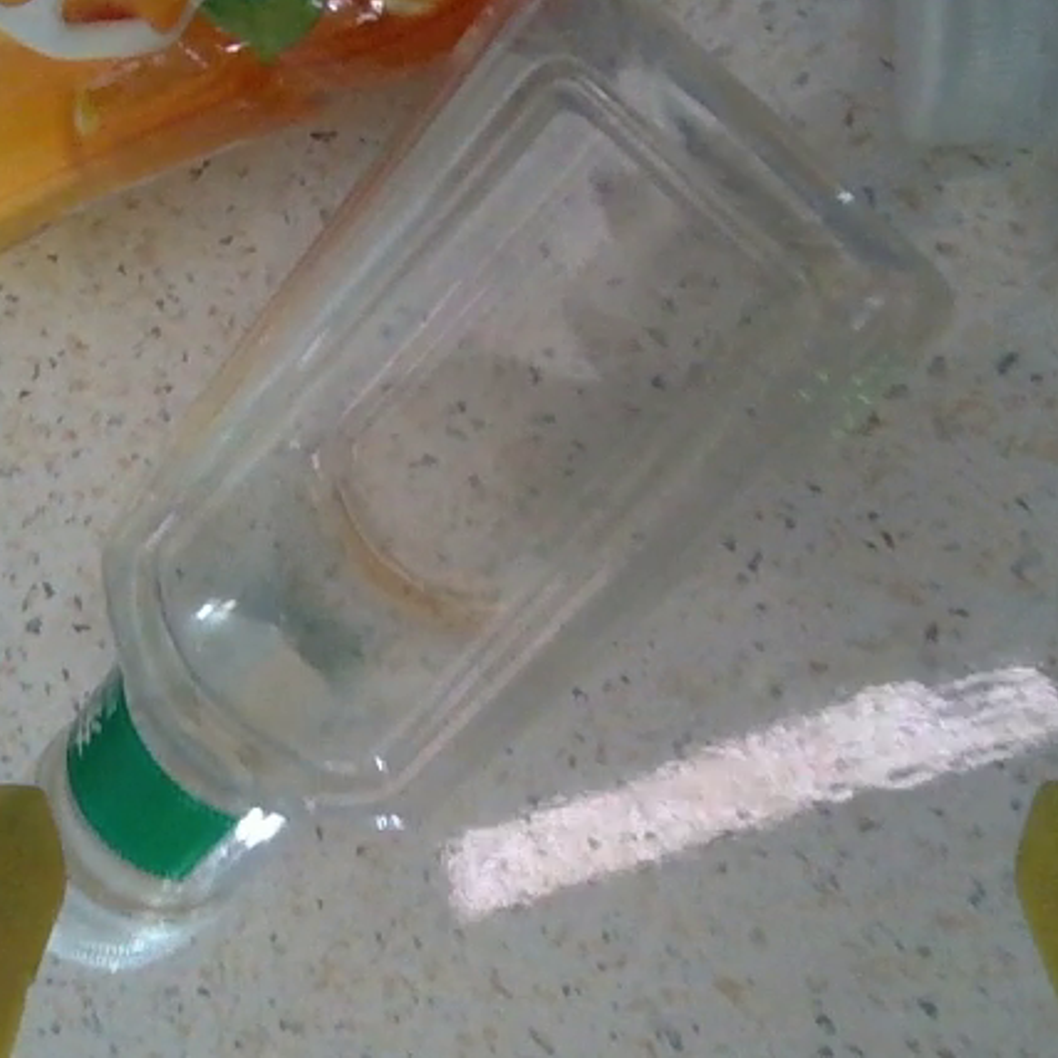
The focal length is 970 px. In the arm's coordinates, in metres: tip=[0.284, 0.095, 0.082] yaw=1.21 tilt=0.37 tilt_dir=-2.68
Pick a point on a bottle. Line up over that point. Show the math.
Bottle: at (593, 301)
Where the gripper would land: (652, 593)
Offset right in the image ~ 0.002 m
Offset up in the image ~ 0.050 m
Image right, in the arm's axes = (cos(yaw), sin(yaw)) = (cos(1.21), sin(1.21)) = (0.353, 0.936)
Image up, in the arm's axes = (-sin(yaw), cos(yaw)) = (-0.936, 0.353)
Move = offset right * image right + offset up * image up = 0.002 * (0.353, 0.936) + 0.050 * (-0.936, 0.353) = (-0.046, 0.020) m
New position = tip + move = (0.284, 0.095) + (-0.046, 0.020) = (0.238, 0.115) m
Length of the move = sqrt((-0.046)**2 + 0.020**2) = 0.050 m
Already lined up (within 0.02 m)? 0.050 >= 0.02, so no
